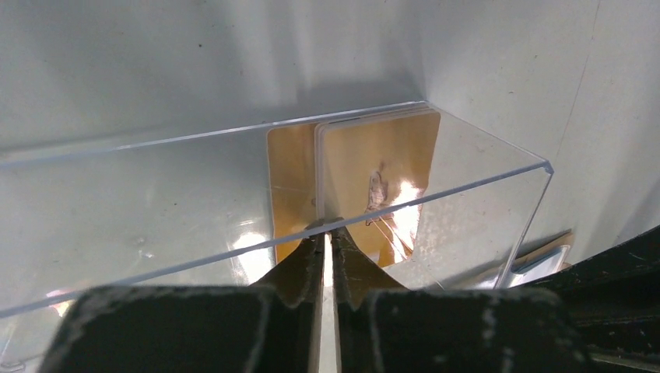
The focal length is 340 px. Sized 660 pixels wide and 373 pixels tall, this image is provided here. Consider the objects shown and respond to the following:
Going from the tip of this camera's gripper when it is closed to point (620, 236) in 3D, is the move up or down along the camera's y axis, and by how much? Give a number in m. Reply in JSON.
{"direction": "down", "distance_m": 0.032}

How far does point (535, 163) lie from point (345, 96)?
0.479 ft

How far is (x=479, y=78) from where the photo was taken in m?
0.154

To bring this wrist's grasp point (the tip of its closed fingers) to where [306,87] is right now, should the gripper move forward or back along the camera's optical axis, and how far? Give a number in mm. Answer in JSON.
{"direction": "back", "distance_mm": 27}

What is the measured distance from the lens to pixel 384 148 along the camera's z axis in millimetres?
145

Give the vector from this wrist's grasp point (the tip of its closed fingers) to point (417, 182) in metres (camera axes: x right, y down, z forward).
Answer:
(0.042, -0.021, 0.010)

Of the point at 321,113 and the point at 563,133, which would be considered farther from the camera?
the point at 563,133

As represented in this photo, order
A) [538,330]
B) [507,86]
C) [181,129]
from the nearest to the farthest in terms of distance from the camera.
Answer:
[538,330], [181,129], [507,86]

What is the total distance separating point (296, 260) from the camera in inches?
3.85

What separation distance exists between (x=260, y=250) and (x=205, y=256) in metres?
0.024

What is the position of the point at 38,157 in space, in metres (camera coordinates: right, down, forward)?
(-0.089, -0.009, 0.100)

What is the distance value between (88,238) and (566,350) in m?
0.141

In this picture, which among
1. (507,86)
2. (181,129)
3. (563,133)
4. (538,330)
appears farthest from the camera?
(563,133)

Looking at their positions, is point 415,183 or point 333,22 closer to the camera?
point 333,22

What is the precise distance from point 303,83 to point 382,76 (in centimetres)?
3.3

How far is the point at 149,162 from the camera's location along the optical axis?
114 mm

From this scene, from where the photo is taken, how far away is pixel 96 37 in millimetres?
91

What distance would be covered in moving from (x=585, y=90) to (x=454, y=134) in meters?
0.094

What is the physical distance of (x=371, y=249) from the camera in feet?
0.559

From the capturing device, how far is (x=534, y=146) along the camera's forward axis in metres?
0.199

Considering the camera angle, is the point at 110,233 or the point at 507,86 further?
the point at 507,86

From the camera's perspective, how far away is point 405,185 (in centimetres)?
15.7

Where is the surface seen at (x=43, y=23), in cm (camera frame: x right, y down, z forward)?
(-7.4, -4.2, 8.5)

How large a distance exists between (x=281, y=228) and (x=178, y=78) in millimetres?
76

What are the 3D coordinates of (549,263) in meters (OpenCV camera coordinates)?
(0.186, 0.066, 0.283)

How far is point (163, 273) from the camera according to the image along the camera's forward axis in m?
0.136

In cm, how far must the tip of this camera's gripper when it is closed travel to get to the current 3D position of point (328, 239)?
1.6
